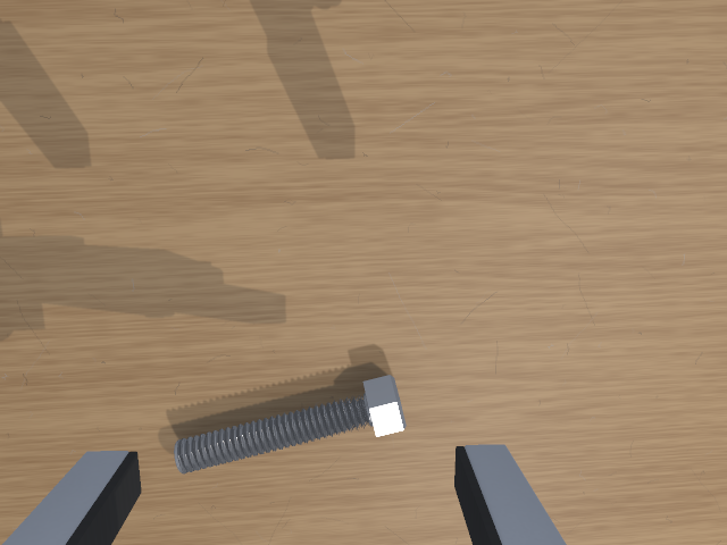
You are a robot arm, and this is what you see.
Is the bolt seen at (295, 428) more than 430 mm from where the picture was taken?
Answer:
No.
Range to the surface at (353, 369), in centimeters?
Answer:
20.1 cm.
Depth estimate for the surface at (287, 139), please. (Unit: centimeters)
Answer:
18.0 cm.
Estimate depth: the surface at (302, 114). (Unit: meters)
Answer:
0.178 m.
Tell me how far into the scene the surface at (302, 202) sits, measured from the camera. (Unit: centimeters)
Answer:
18.5 cm.
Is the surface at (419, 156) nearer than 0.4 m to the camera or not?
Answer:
Yes.
